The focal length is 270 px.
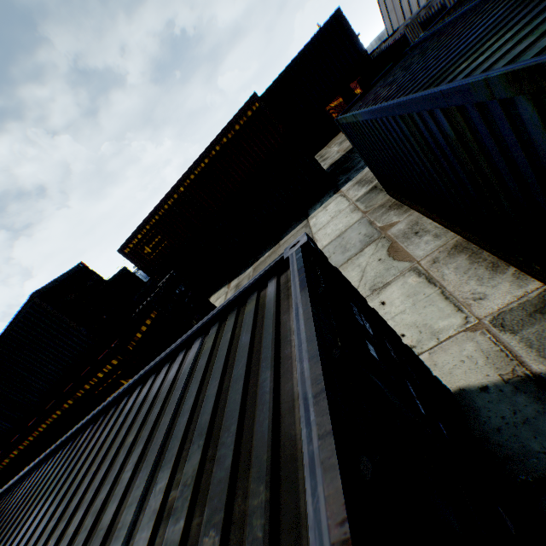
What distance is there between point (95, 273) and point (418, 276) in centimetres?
1235

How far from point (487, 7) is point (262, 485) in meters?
7.01

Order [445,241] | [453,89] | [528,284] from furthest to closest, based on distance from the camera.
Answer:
[445,241]
[528,284]
[453,89]

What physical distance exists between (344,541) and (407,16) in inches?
1406

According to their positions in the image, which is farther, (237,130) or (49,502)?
(237,130)

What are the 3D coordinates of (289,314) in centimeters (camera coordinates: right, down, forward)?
(12, 31, 204)

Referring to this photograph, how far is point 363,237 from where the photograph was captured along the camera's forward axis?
27.4 feet

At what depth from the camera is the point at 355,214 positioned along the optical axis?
10.0 metres

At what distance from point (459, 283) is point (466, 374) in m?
1.71

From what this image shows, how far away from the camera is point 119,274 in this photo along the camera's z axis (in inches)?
1145

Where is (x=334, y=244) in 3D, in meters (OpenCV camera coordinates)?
(2.15, -1.00, 9.51)

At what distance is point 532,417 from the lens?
2.91 m

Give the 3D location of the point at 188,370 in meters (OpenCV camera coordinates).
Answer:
(-0.84, 0.96, 2.69)

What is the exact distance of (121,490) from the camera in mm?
1982

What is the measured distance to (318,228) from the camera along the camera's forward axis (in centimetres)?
1186

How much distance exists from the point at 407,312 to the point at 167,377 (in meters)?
4.25

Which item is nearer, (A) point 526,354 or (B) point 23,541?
(B) point 23,541

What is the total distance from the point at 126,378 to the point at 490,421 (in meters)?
10.0

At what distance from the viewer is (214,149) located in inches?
567

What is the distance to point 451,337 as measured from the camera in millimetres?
4160

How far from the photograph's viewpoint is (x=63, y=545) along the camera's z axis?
2.03 m

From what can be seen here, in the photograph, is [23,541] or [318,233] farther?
[318,233]

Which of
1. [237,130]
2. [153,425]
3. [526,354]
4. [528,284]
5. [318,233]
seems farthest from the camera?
[237,130]
